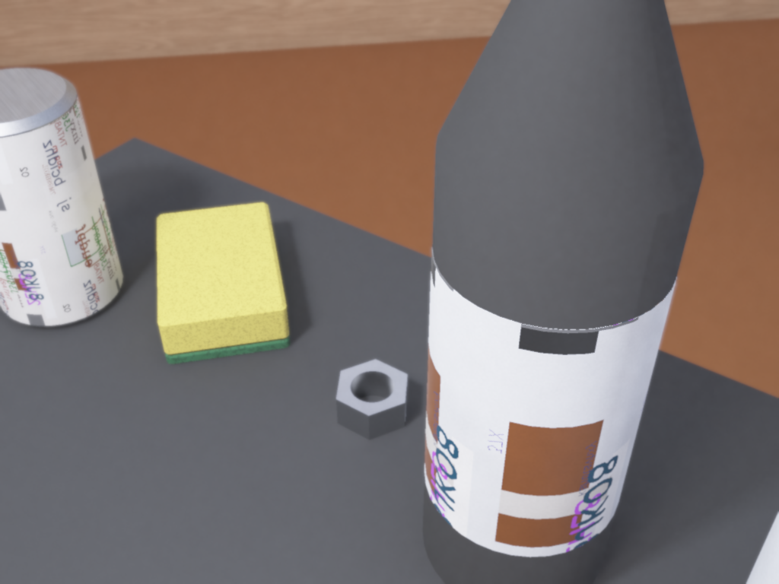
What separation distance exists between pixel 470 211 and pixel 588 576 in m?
0.178

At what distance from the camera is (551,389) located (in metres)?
0.264

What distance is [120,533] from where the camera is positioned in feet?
1.229

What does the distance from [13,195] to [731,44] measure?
2790 millimetres

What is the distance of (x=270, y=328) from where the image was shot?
17.72 inches

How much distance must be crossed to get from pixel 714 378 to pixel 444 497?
0.620 ft

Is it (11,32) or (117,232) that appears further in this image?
(11,32)

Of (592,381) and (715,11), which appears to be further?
(715,11)

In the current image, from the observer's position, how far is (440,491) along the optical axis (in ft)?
1.070

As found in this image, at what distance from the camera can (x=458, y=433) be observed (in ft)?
0.972

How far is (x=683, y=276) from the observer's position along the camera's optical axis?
189.7 cm

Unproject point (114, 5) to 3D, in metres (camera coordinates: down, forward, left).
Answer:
(-0.849, 2.626, 0.815)

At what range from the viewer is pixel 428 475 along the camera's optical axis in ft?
1.102

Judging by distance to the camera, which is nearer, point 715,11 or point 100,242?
point 100,242

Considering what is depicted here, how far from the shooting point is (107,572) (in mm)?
360

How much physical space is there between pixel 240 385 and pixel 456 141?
0.237 meters

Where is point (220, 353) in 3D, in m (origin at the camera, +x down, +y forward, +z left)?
(0.031, 0.454, 0.086)
